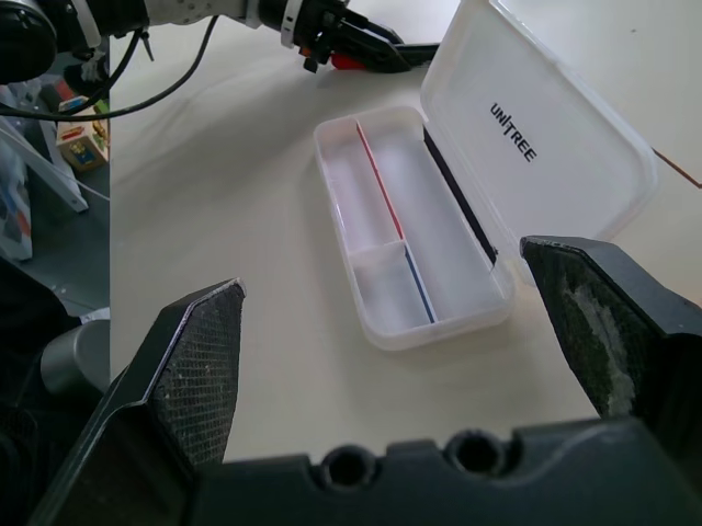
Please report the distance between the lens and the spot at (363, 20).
That's 0.383 m.
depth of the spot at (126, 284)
Its depth is about 0.286 m.
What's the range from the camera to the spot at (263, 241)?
About 0.291 m from the camera.
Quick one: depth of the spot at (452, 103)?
That's 0.294 m.
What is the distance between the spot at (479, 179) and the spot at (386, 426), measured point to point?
It comes to 0.153 m.
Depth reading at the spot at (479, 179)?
It's roughly 0.262 m from the lens.
